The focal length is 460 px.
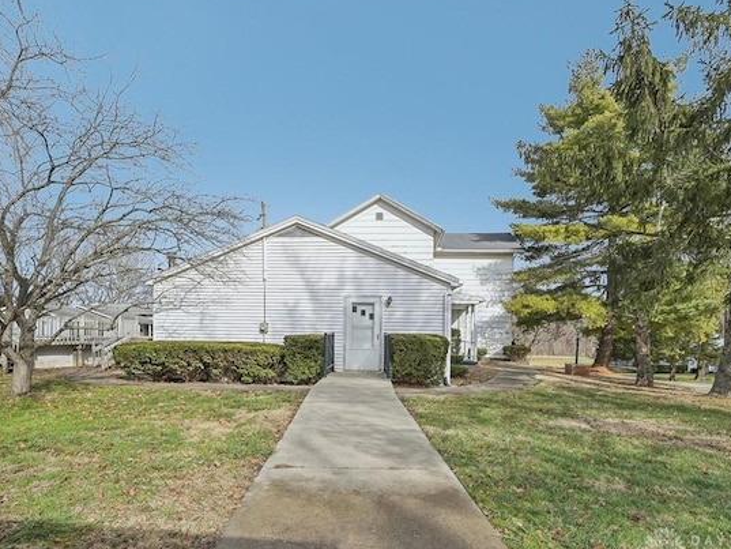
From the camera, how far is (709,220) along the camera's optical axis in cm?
1007

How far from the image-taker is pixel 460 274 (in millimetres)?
24262

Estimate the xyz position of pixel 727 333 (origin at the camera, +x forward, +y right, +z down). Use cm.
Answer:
(1162, 910, 148)

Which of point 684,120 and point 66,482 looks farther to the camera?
point 684,120

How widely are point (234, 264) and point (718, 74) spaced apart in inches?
490

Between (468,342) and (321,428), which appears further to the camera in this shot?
(468,342)

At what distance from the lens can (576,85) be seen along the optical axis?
1874 centimetres

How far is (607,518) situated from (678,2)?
11.0 m

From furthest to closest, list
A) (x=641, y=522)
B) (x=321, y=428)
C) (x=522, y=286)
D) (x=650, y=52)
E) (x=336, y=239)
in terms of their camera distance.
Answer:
(x=522, y=286) > (x=336, y=239) > (x=650, y=52) > (x=321, y=428) > (x=641, y=522)

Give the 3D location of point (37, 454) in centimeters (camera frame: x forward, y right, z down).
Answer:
(510, -371, 203)

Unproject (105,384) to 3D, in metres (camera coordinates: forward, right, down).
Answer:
(10.98, -6.32, 2.68)

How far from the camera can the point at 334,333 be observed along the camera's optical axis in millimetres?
13287

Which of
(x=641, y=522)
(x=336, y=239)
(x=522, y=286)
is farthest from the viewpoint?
(x=522, y=286)

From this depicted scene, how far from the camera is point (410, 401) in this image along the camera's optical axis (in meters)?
9.23

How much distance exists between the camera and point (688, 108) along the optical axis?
9972mm

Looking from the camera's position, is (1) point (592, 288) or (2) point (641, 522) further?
(1) point (592, 288)

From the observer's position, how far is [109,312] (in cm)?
2752

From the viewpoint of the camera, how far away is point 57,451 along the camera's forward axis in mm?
5206

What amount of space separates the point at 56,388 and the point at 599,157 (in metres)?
13.1

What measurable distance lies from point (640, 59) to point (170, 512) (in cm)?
1090

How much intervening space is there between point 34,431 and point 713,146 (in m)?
13.2

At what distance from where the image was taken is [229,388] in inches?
415

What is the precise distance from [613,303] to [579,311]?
6.22 ft
